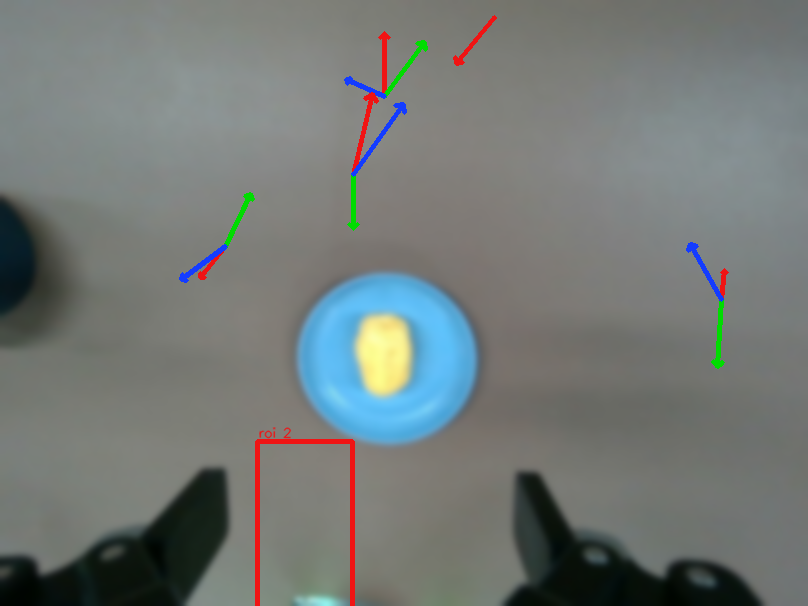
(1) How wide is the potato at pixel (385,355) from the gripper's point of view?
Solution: 5.9 cm
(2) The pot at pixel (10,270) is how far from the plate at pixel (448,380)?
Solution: 49.4 cm
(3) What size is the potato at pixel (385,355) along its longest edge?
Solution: 8.7 cm
